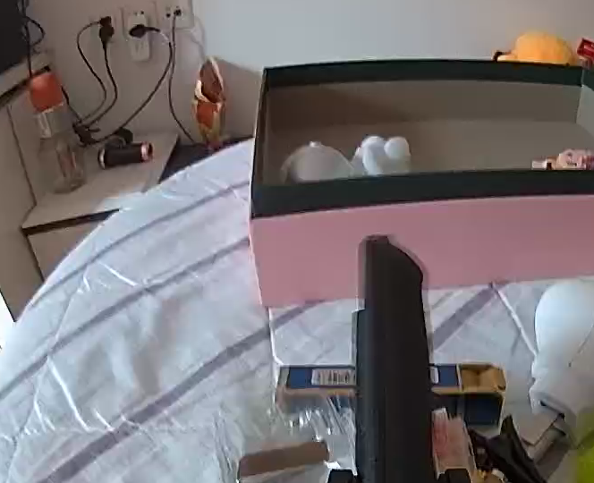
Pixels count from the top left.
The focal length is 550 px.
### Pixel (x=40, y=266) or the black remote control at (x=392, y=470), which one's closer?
The black remote control at (x=392, y=470)

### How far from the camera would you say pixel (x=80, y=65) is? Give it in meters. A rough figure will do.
1.27 metres

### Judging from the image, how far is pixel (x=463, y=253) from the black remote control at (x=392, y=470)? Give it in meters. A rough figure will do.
0.17 metres

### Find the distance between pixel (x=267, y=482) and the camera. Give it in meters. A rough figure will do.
0.17 metres

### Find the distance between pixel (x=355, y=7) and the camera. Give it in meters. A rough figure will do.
1.26 metres

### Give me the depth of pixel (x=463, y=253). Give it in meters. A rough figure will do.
0.25 metres

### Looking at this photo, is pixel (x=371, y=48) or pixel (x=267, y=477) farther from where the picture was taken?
Pixel (x=371, y=48)

